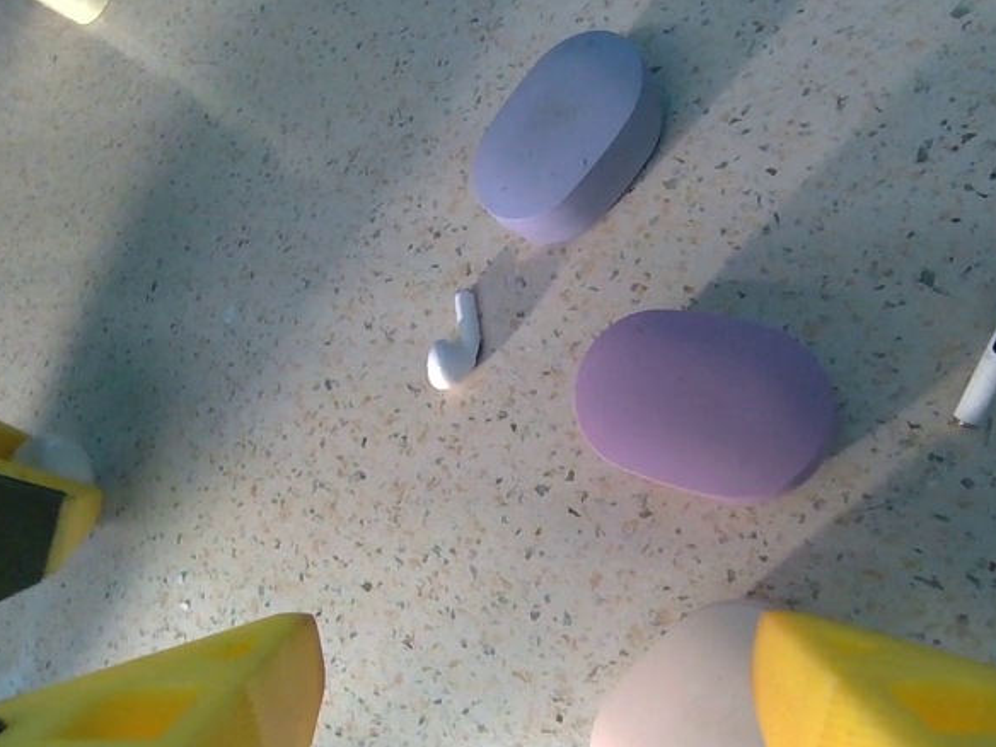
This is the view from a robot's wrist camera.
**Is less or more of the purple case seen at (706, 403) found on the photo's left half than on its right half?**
Less.

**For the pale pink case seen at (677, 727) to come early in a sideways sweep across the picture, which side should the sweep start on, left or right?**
Right.

